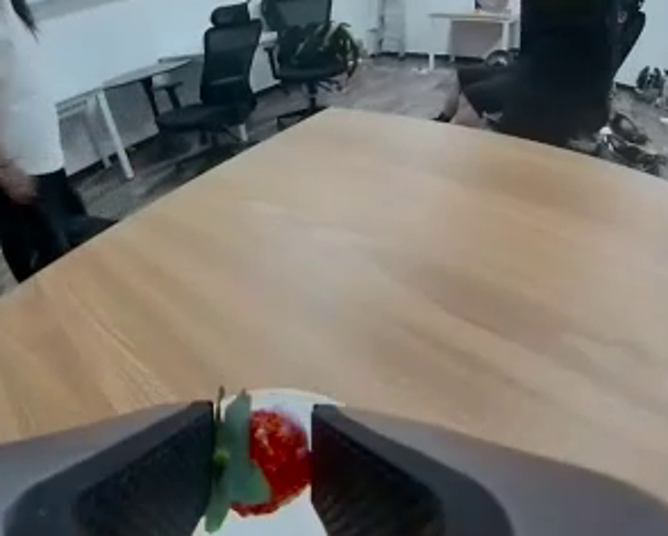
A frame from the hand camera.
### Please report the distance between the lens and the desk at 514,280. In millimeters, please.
~314 mm

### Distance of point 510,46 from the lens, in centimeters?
~382.9 cm

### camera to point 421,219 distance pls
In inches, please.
~15.0 in

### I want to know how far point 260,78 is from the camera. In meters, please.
~3.503 m

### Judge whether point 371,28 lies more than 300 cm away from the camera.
yes

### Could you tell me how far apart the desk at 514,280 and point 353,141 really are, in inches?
~13.3 in

